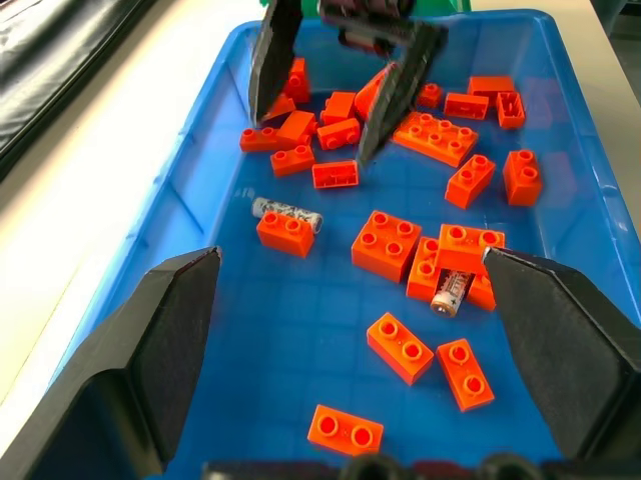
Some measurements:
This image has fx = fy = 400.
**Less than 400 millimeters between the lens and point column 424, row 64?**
yes

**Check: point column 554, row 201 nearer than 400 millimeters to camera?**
yes

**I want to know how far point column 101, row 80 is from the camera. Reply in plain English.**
Point column 101, row 80 sits about 373 millimeters away.

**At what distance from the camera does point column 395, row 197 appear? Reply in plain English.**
It's 253 millimeters away.

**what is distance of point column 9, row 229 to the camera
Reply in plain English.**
Somewhere near 274 millimeters.

